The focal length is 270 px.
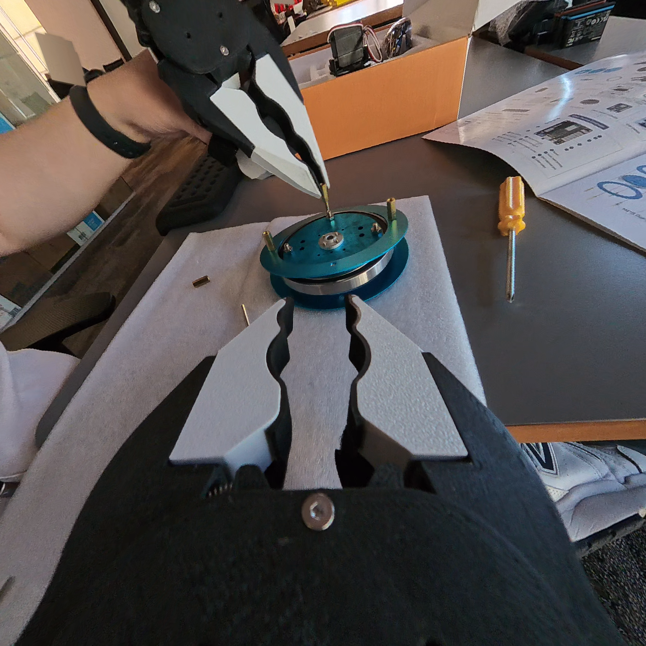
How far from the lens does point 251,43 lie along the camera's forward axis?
200 mm

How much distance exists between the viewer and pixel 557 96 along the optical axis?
312 millimetres

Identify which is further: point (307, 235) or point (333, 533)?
point (307, 235)

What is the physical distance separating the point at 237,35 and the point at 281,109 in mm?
50

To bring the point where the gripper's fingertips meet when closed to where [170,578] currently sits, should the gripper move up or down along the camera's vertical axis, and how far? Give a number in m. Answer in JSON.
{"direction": "down", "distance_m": 0.053}

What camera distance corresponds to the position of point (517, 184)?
0.229 metres

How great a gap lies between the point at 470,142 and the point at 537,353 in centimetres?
26.5

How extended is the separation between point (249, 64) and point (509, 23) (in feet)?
2.197

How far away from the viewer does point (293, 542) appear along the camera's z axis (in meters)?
0.046

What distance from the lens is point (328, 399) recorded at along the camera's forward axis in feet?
0.520

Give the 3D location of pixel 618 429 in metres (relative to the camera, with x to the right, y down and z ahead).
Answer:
(0.141, 0.051, 0.129)

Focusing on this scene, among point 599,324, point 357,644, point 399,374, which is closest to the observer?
point 357,644

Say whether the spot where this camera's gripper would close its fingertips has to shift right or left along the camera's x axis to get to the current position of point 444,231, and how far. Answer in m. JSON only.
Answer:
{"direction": "right", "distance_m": 0.107}

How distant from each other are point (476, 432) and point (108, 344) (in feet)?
0.972

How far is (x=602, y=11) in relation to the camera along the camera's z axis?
41.9 cm

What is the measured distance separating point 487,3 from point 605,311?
1.195 ft

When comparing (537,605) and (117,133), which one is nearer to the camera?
(537,605)

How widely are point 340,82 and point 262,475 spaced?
422 millimetres

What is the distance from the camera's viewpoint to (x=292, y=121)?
8.50 inches

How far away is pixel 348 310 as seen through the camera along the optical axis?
0.426 feet

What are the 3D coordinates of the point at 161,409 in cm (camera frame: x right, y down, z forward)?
(-4.4, 2.4, 7.5)

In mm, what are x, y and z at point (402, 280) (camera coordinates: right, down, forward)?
(60, -32, 206)

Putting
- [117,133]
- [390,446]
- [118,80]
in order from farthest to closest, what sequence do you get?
1. [117,133]
2. [118,80]
3. [390,446]

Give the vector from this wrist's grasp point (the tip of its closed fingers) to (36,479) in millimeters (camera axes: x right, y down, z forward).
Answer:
(-180, 112, 19)

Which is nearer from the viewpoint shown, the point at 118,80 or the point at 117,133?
the point at 118,80

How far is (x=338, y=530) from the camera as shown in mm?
48

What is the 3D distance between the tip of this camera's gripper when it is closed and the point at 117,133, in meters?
0.273
